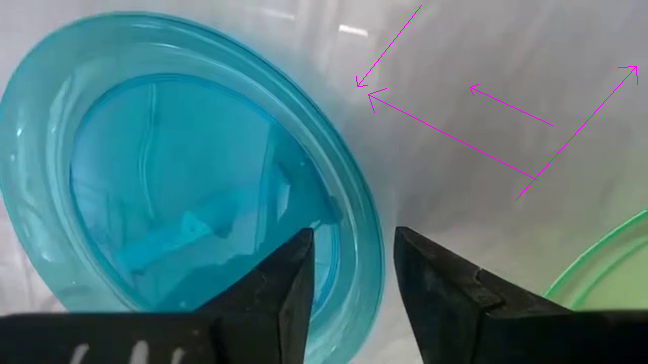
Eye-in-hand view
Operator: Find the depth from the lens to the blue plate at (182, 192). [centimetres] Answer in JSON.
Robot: {"estimate_cm": 13.2}
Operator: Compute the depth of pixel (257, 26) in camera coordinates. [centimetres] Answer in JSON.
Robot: {"estimate_cm": 10.3}
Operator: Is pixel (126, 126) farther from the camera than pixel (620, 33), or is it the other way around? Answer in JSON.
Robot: {"estimate": "pixel (126, 126)"}
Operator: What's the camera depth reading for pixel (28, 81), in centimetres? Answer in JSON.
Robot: {"estimate_cm": 12.8}
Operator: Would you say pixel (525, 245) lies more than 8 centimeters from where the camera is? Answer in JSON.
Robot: {"estimate": true}
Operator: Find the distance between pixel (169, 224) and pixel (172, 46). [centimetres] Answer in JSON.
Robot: {"estimate_cm": 7.2}
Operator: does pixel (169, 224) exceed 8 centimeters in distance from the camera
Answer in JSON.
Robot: {"estimate": true}
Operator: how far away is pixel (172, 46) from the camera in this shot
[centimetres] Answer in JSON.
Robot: {"estimate_cm": 11.0}
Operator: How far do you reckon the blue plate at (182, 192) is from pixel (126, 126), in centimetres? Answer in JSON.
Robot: {"estimate_cm": 3.4}
